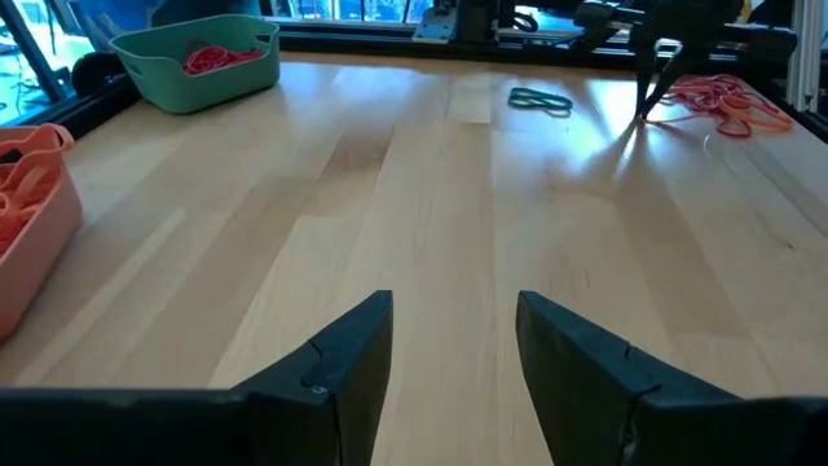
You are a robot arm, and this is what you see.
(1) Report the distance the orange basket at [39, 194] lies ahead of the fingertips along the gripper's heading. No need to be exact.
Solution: 15 centimeters
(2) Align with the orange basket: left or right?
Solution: Left
